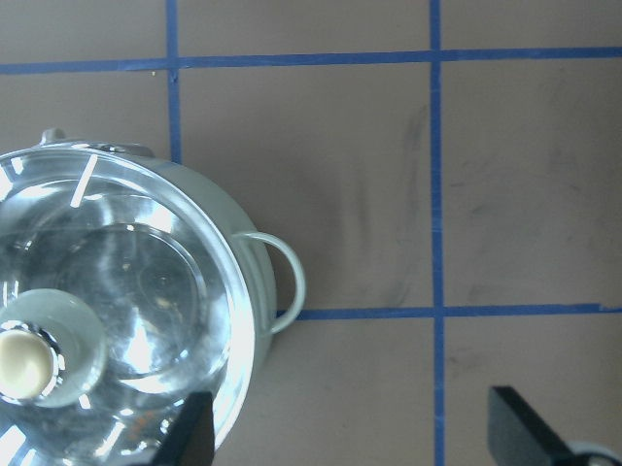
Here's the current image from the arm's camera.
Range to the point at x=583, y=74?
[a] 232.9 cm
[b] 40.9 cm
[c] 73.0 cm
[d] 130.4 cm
[b] 40.9 cm
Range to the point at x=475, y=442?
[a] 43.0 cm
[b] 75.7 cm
[a] 43.0 cm
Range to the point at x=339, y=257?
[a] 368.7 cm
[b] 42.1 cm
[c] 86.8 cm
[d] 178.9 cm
[b] 42.1 cm
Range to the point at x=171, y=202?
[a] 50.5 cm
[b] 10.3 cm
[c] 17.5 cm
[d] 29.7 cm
[d] 29.7 cm
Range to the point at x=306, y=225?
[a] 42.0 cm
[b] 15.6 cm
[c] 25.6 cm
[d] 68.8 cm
[a] 42.0 cm
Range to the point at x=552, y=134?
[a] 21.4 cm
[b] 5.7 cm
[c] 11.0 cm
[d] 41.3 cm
[d] 41.3 cm
